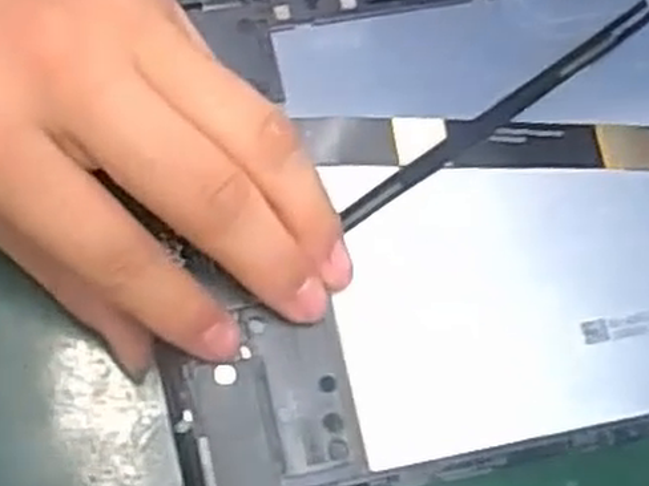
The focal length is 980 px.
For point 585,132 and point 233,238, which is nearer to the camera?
point 233,238

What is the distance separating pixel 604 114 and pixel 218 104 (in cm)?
12.8

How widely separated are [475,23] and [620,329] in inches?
4.07

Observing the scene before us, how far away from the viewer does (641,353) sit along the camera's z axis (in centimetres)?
29.1

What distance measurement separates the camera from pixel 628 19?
1.035 ft

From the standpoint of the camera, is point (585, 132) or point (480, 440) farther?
point (585, 132)

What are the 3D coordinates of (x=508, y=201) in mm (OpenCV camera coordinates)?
(53, -12, 296)

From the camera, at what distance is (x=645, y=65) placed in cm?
31.4

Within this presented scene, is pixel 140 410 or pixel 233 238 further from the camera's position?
pixel 140 410

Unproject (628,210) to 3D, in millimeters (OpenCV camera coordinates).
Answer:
(88, -9, 302)

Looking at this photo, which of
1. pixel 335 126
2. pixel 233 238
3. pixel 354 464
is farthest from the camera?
pixel 335 126

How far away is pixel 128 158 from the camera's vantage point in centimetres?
22.6

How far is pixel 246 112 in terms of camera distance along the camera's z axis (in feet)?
0.796

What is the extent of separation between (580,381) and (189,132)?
13.4cm

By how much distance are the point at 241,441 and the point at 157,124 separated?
8.9 cm

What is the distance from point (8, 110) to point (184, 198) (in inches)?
1.76

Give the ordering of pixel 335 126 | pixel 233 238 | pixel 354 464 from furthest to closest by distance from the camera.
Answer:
pixel 335 126, pixel 354 464, pixel 233 238

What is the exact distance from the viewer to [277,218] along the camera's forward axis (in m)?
0.247

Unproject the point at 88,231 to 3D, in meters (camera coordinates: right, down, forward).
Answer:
(-0.057, -0.003, 0.233)

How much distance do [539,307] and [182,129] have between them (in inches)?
4.73

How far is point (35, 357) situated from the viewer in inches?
10.90

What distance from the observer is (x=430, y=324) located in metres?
0.283

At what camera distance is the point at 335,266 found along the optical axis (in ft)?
0.886
